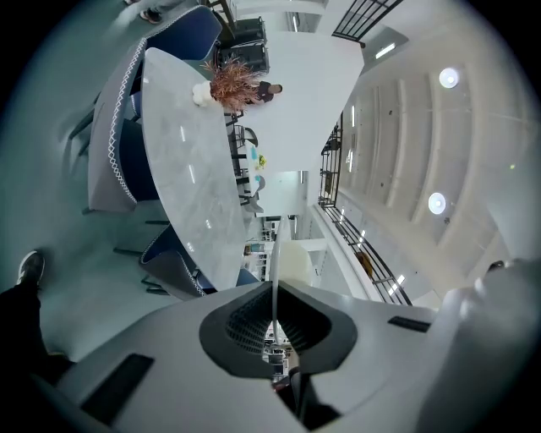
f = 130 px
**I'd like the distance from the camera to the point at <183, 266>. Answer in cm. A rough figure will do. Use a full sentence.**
The point at <183, 266> appears at a camera distance of 36 centimeters.

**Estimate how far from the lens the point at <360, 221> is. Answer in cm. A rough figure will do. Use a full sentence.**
The point at <360, 221> sits 610 centimeters from the camera.

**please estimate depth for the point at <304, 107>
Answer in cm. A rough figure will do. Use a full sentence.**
Seen from the camera, the point at <304, 107> lies at a depth of 244 centimeters.

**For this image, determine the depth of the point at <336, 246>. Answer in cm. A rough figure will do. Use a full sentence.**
Along the camera's viewing axis, the point at <336, 246> is 304 centimeters out.

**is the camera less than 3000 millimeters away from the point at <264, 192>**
No

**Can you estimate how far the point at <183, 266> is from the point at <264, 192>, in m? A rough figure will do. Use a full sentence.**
Measured point to point, the point at <264, 192> and the point at <183, 266> are 5.67 meters apart.

